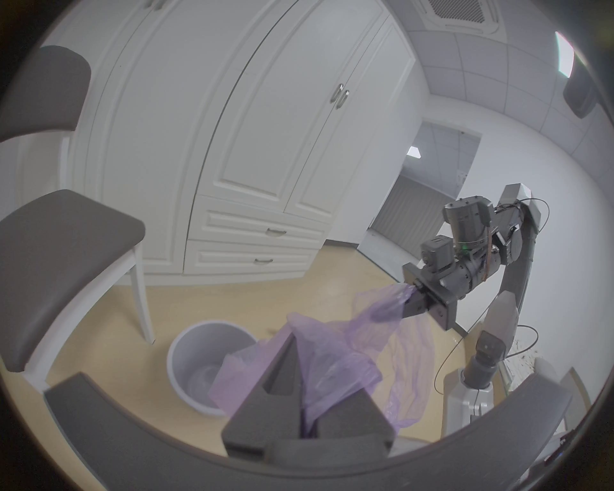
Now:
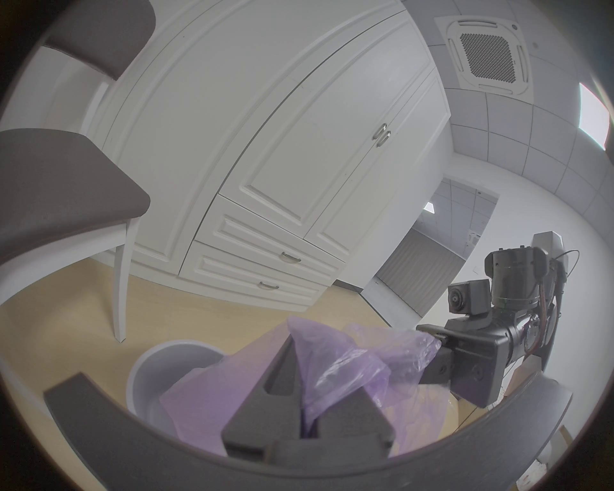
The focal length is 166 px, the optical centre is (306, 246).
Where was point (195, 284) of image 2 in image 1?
[200, 276]
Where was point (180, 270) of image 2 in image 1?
[184, 268]
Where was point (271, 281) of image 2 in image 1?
[264, 256]
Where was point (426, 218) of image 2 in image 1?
[412, 163]
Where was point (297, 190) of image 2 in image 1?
[266, 171]
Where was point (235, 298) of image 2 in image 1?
[237, 278]
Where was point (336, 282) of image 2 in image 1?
[327, 242]
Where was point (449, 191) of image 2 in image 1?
[431, 134]
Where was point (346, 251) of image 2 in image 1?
[328, 213]
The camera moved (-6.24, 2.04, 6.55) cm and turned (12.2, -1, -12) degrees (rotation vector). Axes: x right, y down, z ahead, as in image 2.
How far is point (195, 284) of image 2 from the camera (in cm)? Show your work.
Match in image 1: (200, 276)
Lens distortion: too large to triangulate
Estimated depth ≈ 60.6 cm
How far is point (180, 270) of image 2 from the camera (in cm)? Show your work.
Match in image 1: (184, 268)
Lens distortion: too large to triangulate
Estimated depth ≈ 53.9 cm
